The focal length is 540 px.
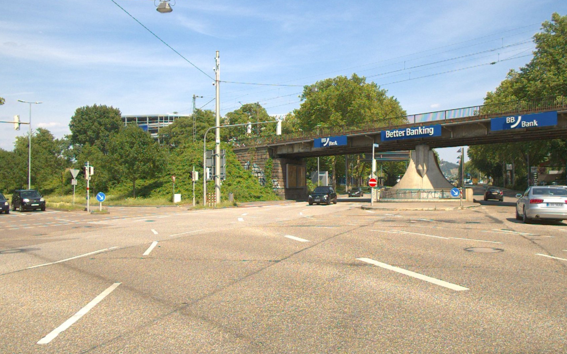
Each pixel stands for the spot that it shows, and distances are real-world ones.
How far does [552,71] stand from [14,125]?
6449cm

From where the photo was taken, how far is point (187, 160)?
69103 mm

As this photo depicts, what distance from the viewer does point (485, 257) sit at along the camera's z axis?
30.5 ft

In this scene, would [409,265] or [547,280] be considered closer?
[547,280]

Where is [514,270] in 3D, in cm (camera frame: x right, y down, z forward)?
(351, 136, 804)

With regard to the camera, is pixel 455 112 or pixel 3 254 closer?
pixel 3 254

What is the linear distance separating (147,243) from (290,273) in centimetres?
556

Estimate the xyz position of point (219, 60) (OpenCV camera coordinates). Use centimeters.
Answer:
(-559, -975, 4709)

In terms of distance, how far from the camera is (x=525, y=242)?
459 inches

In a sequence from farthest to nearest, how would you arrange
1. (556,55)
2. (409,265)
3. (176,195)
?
1. (556,55)
2. (176,195)
3. (409,265)

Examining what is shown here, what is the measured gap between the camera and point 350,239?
40.8ft

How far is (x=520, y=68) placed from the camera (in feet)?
249

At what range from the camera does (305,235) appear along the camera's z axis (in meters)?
13.5

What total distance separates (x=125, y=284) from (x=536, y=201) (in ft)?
54.8

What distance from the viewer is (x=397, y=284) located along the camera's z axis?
712cm

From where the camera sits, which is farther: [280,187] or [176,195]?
[280,187]

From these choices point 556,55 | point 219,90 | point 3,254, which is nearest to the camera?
point 3,254

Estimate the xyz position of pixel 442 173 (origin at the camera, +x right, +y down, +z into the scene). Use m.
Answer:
(15.05, -0.31, 50.29)

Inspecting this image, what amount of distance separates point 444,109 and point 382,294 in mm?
39578

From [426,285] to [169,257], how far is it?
5159mm

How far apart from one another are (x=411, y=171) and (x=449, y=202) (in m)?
8.12

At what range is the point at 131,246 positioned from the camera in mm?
12255

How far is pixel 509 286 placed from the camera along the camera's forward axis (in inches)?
273
